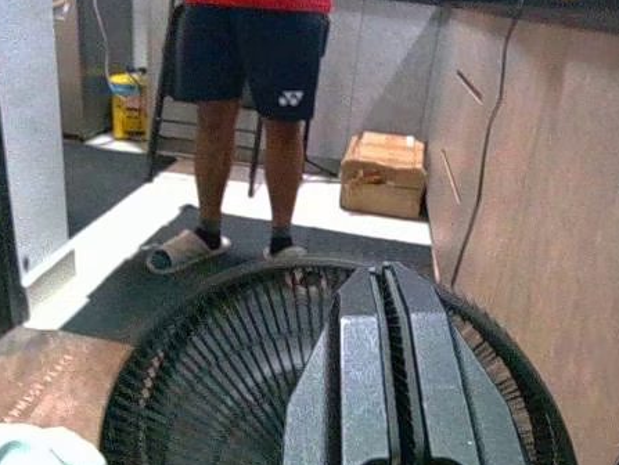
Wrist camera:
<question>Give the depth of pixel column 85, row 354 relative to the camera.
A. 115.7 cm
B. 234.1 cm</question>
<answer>A.</answer>
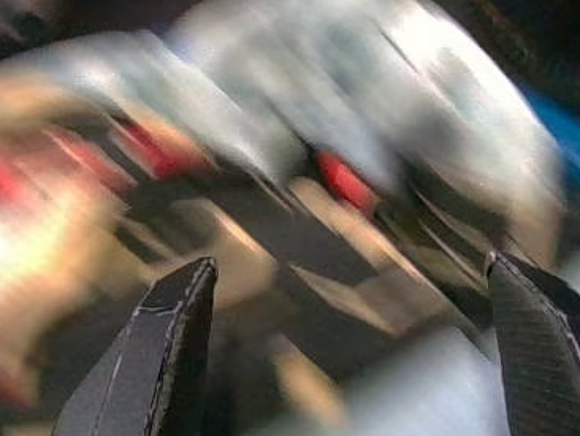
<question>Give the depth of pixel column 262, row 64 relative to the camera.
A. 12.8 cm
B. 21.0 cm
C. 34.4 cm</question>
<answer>B.</answer>
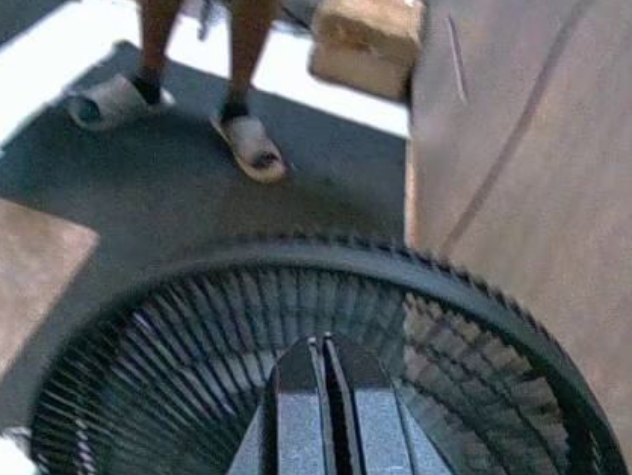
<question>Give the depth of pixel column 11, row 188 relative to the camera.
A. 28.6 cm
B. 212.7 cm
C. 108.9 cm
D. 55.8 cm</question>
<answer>C.</answer>
